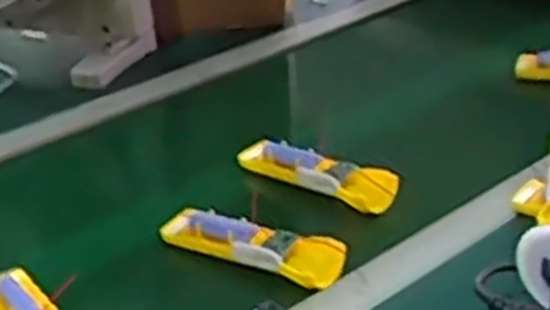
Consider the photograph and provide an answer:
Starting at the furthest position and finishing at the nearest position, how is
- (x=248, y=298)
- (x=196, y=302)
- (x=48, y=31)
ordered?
(x=48, y=31)
(x=196, y=302)
(x=248, y=298)

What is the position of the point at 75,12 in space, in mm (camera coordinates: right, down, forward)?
(-245, -174, 1171)

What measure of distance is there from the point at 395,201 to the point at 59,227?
464 millimetres

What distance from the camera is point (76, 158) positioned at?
1.106 metres

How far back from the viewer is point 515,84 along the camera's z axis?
1.065 m

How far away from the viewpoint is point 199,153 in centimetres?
113.5

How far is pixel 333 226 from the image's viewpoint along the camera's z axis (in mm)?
882

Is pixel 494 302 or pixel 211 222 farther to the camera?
pixel 211 222

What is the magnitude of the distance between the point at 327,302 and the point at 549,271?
0.214 meters

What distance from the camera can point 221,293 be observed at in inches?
32.75

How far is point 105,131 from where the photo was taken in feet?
3.645

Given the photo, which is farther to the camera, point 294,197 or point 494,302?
point 294,197

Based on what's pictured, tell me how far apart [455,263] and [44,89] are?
66.4 cm

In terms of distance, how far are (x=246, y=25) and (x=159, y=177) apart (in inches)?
10.99

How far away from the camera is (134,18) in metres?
1.139

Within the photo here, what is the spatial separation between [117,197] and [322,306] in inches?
16.64

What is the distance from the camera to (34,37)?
1.224 metres

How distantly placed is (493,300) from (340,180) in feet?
0.808

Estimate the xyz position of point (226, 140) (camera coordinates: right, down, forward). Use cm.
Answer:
(-6.0, -1.7, 116.0)

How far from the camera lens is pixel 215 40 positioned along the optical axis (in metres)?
1.195

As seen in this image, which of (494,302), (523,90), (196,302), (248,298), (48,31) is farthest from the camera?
(48,31)

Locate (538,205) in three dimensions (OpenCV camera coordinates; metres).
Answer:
(0.230, 0.044, 0.820)
